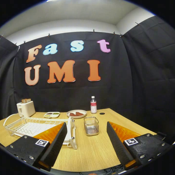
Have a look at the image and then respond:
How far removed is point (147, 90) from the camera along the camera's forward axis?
708 mm

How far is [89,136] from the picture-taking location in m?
0.33

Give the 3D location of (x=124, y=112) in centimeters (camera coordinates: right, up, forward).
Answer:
(47.4, -36.1, 89.8)

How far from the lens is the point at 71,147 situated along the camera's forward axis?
0.759 ft

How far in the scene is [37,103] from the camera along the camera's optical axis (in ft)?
2.84

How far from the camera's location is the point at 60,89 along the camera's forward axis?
0.89m

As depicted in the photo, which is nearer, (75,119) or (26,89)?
(75,119)

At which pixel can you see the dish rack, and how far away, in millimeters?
(25, 125), 371 millimeters

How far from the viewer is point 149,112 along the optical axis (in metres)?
0.64

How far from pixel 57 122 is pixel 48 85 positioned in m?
0.55

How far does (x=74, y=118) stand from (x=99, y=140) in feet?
1.23

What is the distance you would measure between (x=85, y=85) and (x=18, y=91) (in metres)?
0.98

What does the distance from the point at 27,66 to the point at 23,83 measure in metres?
0.29

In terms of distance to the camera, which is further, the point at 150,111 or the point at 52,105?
the point at 52,105

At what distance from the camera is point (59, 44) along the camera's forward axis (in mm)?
911

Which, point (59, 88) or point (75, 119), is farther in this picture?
point (59, 88)

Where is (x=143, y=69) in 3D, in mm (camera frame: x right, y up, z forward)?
(647, 242, 740)

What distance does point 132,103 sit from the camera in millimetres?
897
